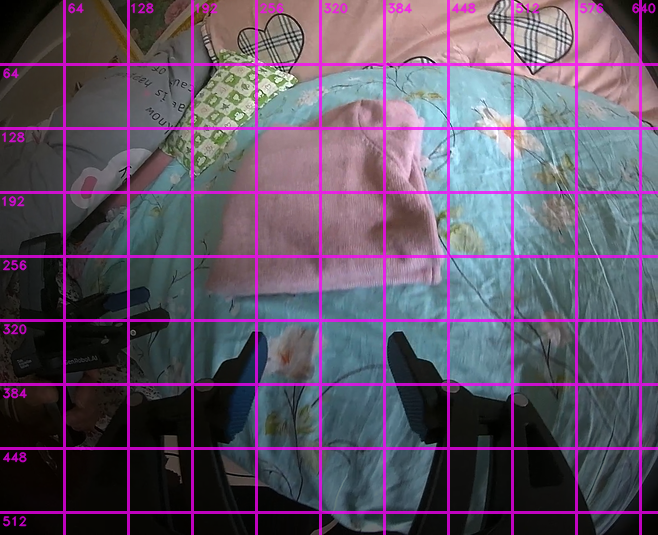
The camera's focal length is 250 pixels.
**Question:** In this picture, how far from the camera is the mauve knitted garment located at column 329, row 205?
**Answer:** 8.9 inches.

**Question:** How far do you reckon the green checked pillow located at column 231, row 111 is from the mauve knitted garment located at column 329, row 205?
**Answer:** The distance is about 19.5 inches.

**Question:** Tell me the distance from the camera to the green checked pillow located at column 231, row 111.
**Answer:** It's about 19.6 inches away.

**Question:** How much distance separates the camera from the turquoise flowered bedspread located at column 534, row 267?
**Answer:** It's roughly 7.1 inches from the lens.

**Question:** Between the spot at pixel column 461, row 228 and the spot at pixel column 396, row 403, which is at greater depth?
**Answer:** The spot at pixel column 461, row 228 is deeper.

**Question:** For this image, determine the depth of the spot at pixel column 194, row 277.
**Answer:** Somewhere near 12.5 inches.

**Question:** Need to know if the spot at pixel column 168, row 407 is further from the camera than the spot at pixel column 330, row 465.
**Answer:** No.

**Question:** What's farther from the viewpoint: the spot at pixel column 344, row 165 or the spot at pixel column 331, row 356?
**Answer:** The spot at pixel column 344, row 165 is the farther one.

